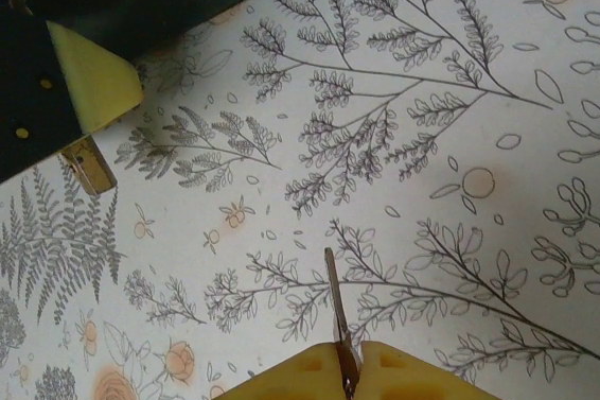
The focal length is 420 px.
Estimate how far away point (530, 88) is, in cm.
11.2
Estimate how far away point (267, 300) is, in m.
0.155
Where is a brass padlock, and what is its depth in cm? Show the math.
Location: (89, 163)
Edge pixels: (77, 175), (104, 159)
Size in pixels = √((104 - 77)² + (175 - 159)²) = 31 px
Real size ≈ 1.3 cm
Depth = focal length · real size / size in pixels = 420 · 1.3 / 31 = 17.6 cm
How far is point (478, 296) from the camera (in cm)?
11.6
